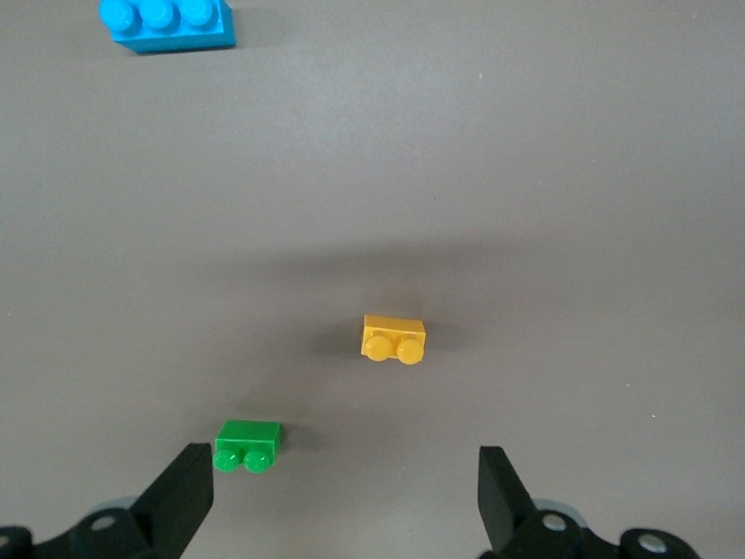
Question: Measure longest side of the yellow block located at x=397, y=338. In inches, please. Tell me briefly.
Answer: around 2.4 in

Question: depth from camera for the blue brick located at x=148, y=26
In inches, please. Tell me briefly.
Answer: Maybe 14.7 in.

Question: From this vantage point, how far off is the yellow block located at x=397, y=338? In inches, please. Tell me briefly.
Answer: Roughly 17.8 in.

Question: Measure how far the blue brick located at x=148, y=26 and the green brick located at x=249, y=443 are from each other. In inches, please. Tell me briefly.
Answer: The distance is about 15.8 in.

